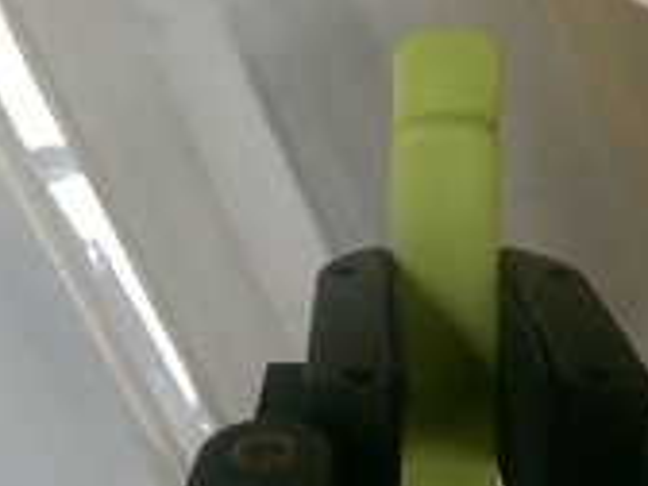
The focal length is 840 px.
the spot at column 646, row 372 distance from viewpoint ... 7.6 cm
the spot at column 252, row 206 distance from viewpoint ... 18.8 cm
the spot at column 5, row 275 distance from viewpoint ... 19.0 cm
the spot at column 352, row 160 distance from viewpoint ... 18.7 cm
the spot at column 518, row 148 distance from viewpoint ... 18.6 cm
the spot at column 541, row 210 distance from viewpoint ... 18.8 cm
